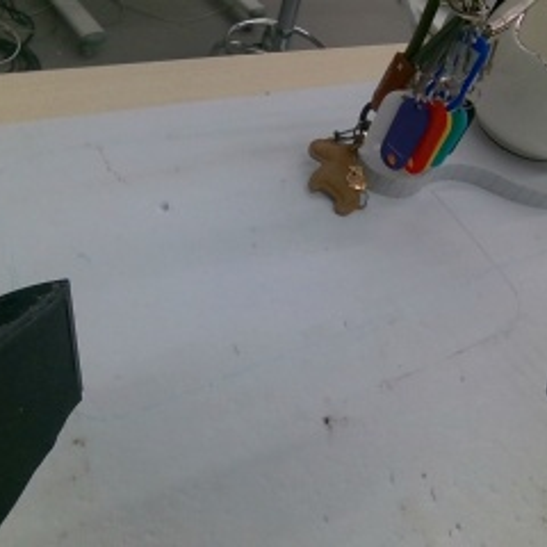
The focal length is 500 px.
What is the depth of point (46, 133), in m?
0.309
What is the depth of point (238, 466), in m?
0.219
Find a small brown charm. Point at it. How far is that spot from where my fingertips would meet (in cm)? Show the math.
Where the fingertips would meet: pixel (306, 306), depth ~ 11.4 cm
Small brown charm: pixel (336, 178), depth ~ 33.0 cm
Forward = object depth - fingertip depth = 33.0 - 11.4 = 21.6 cm
Right of the fingertips ~ 3.8 cm
Down from the fingertips ~ -7.0 cm
Straight-line distance = sqrt(forward**2 + right**2 + down**2) = sqrt(21.6**2 + 3.8**2 + (-7.0)**2) = 23.0 cm
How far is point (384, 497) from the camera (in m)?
0.224
